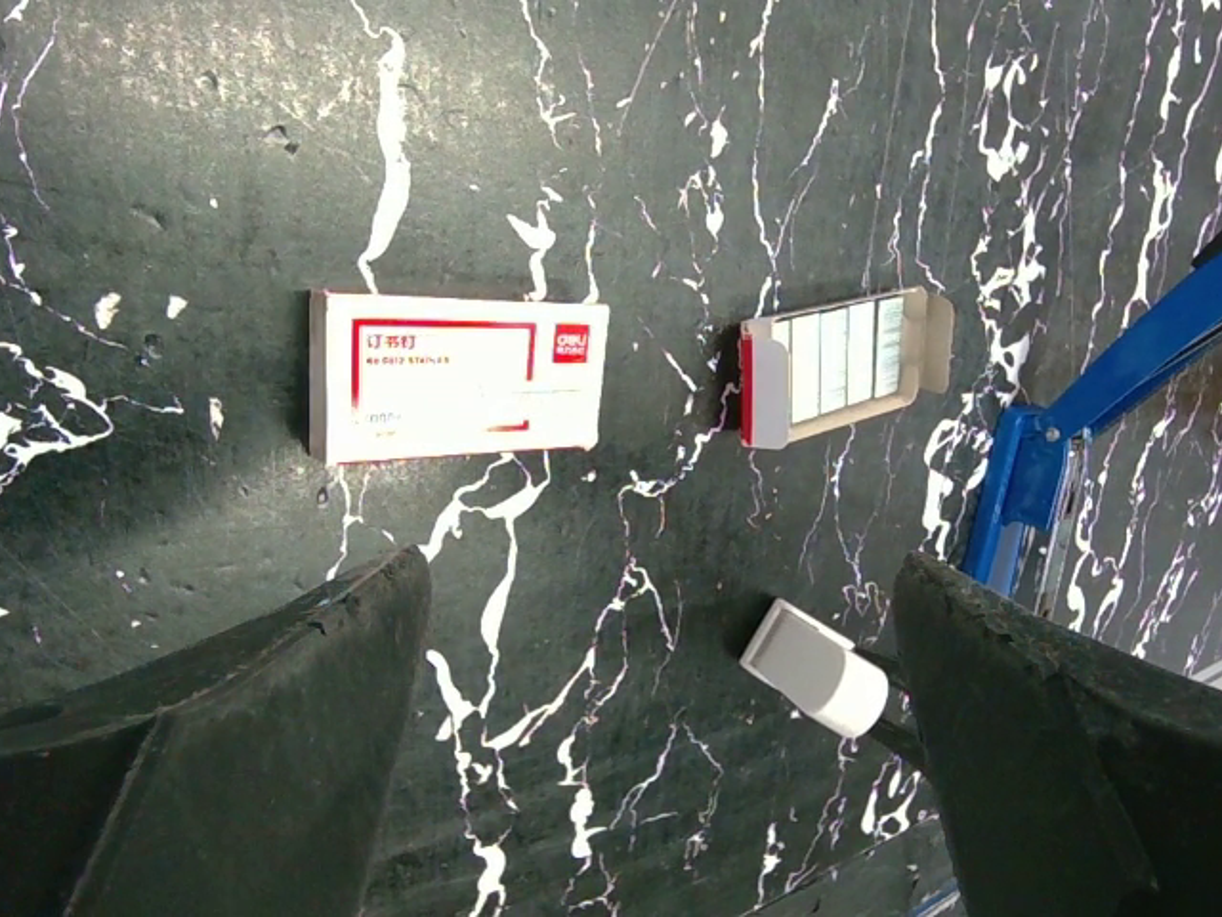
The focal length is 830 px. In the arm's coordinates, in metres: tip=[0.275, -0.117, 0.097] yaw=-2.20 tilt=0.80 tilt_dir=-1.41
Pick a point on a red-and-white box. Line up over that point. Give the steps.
Red-and-white box: at (461, 373)
Spot straight below the gripper: (495, 460)
Error right in the picture ≈ -0.007 m
Error up in the picture ≈ 0.023 m
Picture right, in the arm's axes = (cos(yaw), sin(yaw)) = (cos(-2.20), sin(-2.20)) = (-0.589, -0.808)
Picture up, in the arm's axes = (-sin(yaw), cos(yaw)) = (0.808, -0.589)
Move = error right · picture right + error up · picture up = -0.007 · (-0.589, -0.808) + 0.023 · (0.808, -0.589) = (0.023, -0.008) m
New position = tip + move = (0.275, -0.117) + (0.023, -0.008) = (0.298, -0.125) m
Length of the move = √(0.023² + (-0.008)²) = 0.024 m
Lined up already (within 0.02 m)? 0.024 ≥ 0.02, so no
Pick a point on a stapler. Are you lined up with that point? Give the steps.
Stapler: at (1215, 277)
Spot straight below the gripper: (495, 460)
Error right in the picture ≈ 0.249 m
Error up in the picture ≈ 0.034 m
Picture right, in the arm's axes = (cos(yaw), sin(yaw)) = (cos(-2.20), sin(-2.20)) = (-0.589, -0.808)
Picture up, in the arm's axes = (-sin(yaw), cos(yaw)) = (0.808, -0.589)
Move = error right · picture right + error up · picture up = 0.249 · (-0.589, -0.808) + 0.034 · (0.808, -0.589) = (-0.119, -0.221) m
New position = tip + move = (0.275, -0.117) + (-0.119, -0.221) = (0.156, -0.338) m
Length of the move = √((-0.119)² + (-0.221)²) = 0.251 m
Lined up (within 0.02 m)? 0.251 ≥ 0.02, so no
